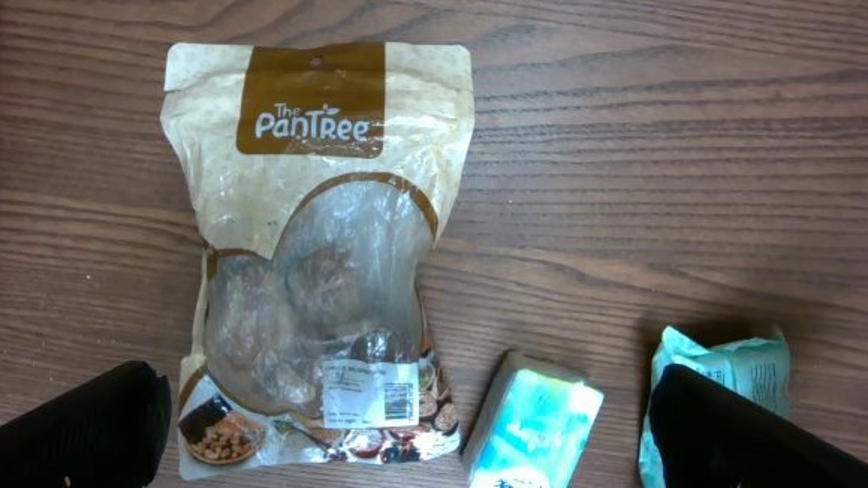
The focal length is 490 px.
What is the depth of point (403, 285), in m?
0.245
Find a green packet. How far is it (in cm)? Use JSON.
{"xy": [541, 406], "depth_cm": 25.3}
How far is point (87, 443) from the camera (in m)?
0.073
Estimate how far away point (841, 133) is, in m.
0.264
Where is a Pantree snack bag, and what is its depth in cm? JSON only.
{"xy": [319, 135], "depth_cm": 23.0}
